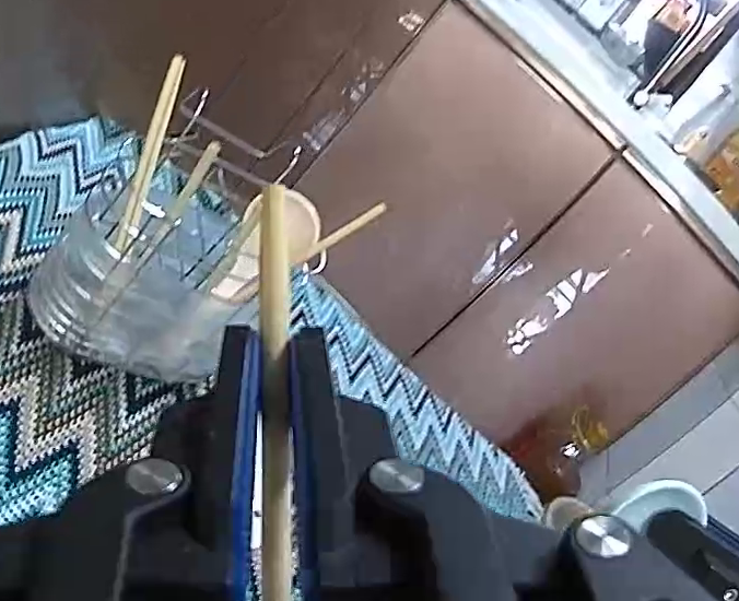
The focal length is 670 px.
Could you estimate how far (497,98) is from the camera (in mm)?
1254

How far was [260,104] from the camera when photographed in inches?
36.35

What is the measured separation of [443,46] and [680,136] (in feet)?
2.63

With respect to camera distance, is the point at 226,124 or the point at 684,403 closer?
the point at 226,124

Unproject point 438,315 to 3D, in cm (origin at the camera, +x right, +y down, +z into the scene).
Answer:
(14.8, 3.4, 143.1)

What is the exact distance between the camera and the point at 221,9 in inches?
24.37

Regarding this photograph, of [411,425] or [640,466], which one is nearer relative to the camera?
[411,425]

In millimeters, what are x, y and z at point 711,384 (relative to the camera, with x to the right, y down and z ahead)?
(670, 190, 1195)

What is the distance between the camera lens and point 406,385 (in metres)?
0.66

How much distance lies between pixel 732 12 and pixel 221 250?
1684 mm

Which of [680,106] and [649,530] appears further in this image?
[680,106]

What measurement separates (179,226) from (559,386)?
1.16 metres

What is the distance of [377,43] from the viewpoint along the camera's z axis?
1.10m

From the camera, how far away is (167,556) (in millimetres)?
67

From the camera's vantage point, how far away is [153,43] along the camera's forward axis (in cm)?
57.6

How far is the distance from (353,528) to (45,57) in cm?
51.8

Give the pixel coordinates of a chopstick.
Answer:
(274,307)

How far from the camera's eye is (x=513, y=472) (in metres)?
0.69
